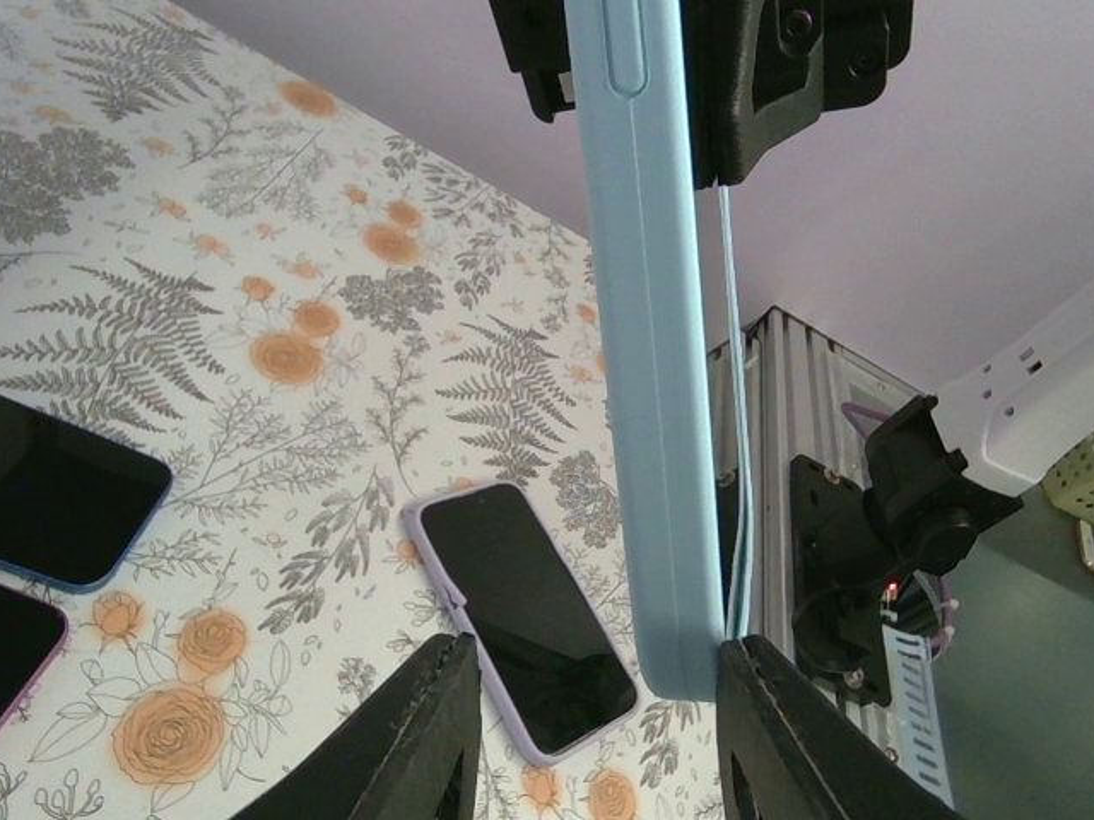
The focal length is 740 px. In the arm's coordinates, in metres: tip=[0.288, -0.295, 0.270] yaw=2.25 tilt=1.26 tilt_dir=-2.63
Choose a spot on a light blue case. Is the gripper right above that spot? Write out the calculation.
Light blue case: at (616, 69)
Going straight down, the gripper lands: below the picture
Error right in the picture ≈ -0.027 m
Error up in the picture ≈ 0.036 m
Picture right, in the arm's axes = (cos(yaw), sin(yaw)) = (cos(2.25), sin(2.25)) = (-0.628, 0.778)
Picture up, in the arm's axes = (-sin(yaw), cos(yaw)) = (-0.778, -0.628)
Move = error right × picture right + error up × picture up = -0.027 × (-0.628, 0.778) + 0.036 × (-0.778, -0.628) = (-0.011, -0.044) m
Goal = tip + move = (0.288, -0.295) + (-0.011, -0.044) = (0.277, -0.339) m
Distance to move = √((-0.011)² + (-0.044)²) = 0.045 m
Lined up (within 0.02 m)? 0.045 ≥ 0.02, so no
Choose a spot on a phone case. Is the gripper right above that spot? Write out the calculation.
Phone case: at (535, 755)
Going straight down, the gripper lands: below the picture
Error right in the picture ≈ 0.099 m
Error up in the picture ≈ 0.086 m
Picture right, in the arm's axes = (cos(yaw), sin(yaw)) = (cos(2.25), sin(2.25)) = (-0.628, 0.778)
Picture up, in the arm's axes = (-sin(yaw), cos(yaw)) = (-0.778, -0.628)
Move = error right × picture right + error up × picture up = 0.099 × (-0.628, 0.778) + 0.086 × (-0.778, -0.628) = (-0.129, 0.023) m
Goal = tip + move = (0.288, -0.295) + (-0.129, 0.023) = (0.159, -0.272) m
Distance to move = √((-0.129)² + 0.023²) = 0.131 m
Lined up (within 0.02 m)? 0.131 ≥ 0.02, so no
